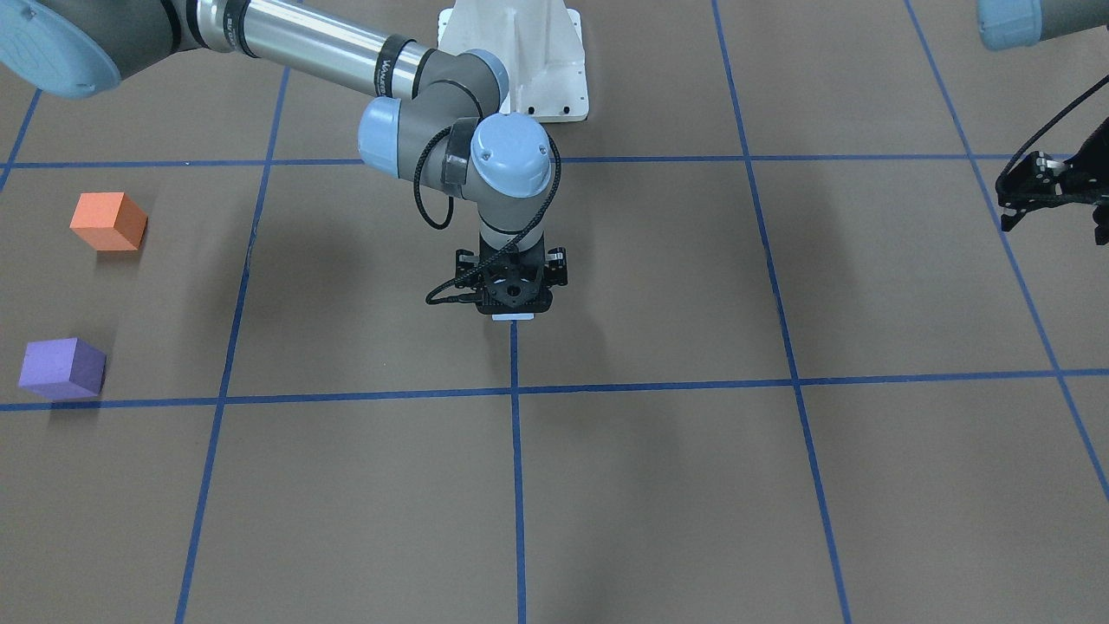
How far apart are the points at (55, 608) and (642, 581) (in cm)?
69.2
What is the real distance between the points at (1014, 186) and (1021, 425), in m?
0.427
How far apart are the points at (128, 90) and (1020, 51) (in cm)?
165.4
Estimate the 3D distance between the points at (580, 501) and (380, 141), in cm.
49.7
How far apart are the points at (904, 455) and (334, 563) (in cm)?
76.1
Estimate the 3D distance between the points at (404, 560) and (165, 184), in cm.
69.8
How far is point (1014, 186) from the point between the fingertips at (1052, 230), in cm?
10.5
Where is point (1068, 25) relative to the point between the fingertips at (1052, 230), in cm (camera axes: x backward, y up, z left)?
12.4, 16.4, 8.8
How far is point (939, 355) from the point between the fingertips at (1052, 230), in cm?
27.9
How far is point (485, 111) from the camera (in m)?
0.678
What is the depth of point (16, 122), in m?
0.969
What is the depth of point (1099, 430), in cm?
84.7
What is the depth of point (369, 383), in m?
0.828
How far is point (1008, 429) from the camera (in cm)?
84.6
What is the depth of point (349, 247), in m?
0.913
